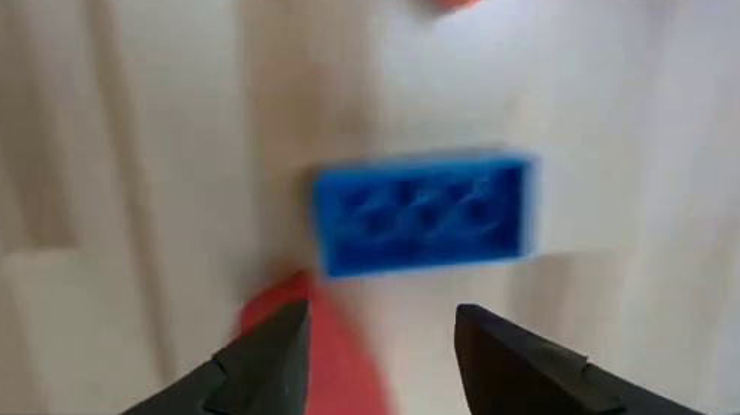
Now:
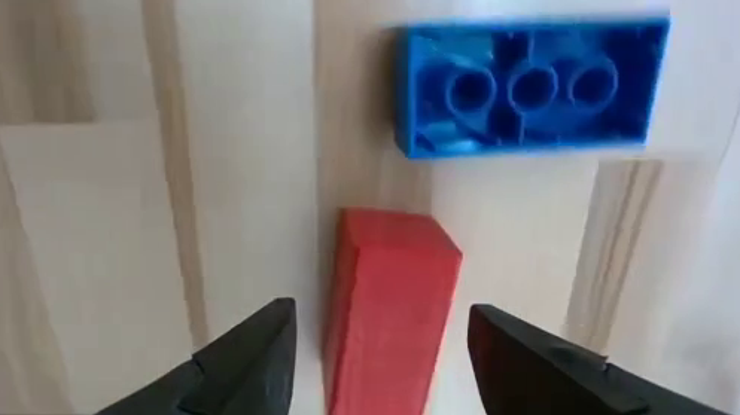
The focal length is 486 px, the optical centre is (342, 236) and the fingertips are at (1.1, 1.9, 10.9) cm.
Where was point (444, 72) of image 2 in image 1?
[354, 209]
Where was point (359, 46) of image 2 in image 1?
[292, 180]
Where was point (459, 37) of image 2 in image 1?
[364, 181]
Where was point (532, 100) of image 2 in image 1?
[430, 225]
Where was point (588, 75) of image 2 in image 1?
[476, 203]
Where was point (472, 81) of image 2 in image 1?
[378, 214]
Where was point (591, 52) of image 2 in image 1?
[474, 188]
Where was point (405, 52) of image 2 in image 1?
[321, 196]
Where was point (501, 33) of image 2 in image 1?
[396, 177]
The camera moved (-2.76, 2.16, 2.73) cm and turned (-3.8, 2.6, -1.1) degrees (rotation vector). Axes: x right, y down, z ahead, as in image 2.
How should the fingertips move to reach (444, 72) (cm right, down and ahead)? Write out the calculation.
In image 1: (354, 209)
Lens distortion: small
With the camera's turn undone = (354, 209) rotated by (3.8, -2.6, 1.1) degrees = (333, 177)
Shift in x = 333 − 444 = -111 px
Pixels from centre = 333 − 342 = -9 px
Depth = (focal length × move right − pixels from centre × move ahead) ÷ shift = (486 × (-2.76) − (-9) × 2.73) ÷ (-111) = (-1341.36 − (-24.57)) ÷ (-111) = -1316.79 ÷ (-111) = 11.9 cm
Right of the camera = (x − centre x) × depth ÷ focal length = (444 − 342) × 11.9 ÷ 486 = 2.5 cm
Down from the camera = (y − centre y) × depth ÷ focal length = (72 − 236) × 11.9 ÷ 486 = -4.0 cm
From the fingertips = (right, down, depth) − fingertips = (2.5, -4.0, 11.9) − (1.1, 1.9, 10.9) = (1.4, -5.9, 1.0) cm
If I closed now, would that point be between the fingertips? no
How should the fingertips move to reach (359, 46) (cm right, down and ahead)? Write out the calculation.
In image 1: (292, 180)
Lens distortion: small
With the camera's turn undone = (292, 180) rotated by (3.8, -2.6, 1.1) degrees = (270, 145)
Shift in y = 145 − 46 = 99 px
Pixels from centre = 145 − 236 = -91 px
Depth = (focal length × move down − pixels from centre × move ahead) ÷ shift = (486 × 2.16 − (-91) × 2.73) ÷ 99 = (1049.76 − (-248.43)) ÷ 99 = 1298.19 ÷ 99 = 13.1 cm
Right of the camera = (x − centre x) × depth ÷ focal length = (359 − 342) × 13.1 ÷ 486 = 0.5 cm
Down from the camera = (y − centre y) × depth ÷ focal length = (46 − 236) × 13.1 ÷ 486 = -5.1 cm
From the fingertips = (right, down, depth) − fingertips = (0.5, -5.1, 13.1) − (1.1, 1.9, 10.9) = (-0.6, -7.0, 2.2) cm
If I closed now, would that point be between the fingertips? no
